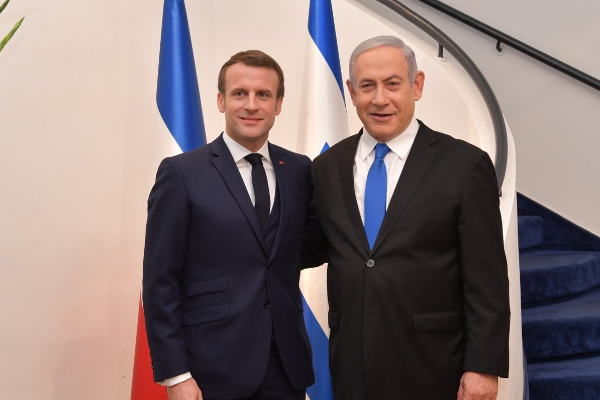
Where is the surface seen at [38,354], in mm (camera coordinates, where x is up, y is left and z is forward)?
(-558, 942, 2360)

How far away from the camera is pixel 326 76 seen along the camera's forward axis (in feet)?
8.73

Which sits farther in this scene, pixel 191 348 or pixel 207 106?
pixel 207 106

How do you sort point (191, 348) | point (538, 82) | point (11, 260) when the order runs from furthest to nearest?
point (538, 82) → point (11, 260) → point (191, 348)

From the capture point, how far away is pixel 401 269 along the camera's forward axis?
1.60 meters

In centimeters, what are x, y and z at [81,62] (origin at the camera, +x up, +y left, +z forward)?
(54, 86, 259)

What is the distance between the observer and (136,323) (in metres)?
2.81

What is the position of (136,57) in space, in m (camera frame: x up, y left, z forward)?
(0.62, 0.71, 2.86)

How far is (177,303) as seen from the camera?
1.58 meters

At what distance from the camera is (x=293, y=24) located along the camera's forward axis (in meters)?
3.18

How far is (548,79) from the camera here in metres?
4.08

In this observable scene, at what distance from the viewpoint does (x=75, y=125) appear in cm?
256

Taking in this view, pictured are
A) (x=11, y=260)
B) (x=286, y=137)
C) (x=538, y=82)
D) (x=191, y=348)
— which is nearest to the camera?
(x=191, y=348)

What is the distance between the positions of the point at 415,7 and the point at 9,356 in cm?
331

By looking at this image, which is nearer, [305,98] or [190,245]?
[190,245]

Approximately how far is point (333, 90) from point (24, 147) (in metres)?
1.19

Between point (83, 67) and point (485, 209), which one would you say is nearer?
point (485, 209)

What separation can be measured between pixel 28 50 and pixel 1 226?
649 millimetres

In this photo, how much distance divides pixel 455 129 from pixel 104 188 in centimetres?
156

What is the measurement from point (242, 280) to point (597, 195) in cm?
302

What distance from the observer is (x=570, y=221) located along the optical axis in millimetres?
4033

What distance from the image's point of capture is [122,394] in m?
2.73

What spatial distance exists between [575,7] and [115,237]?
3.04 metres
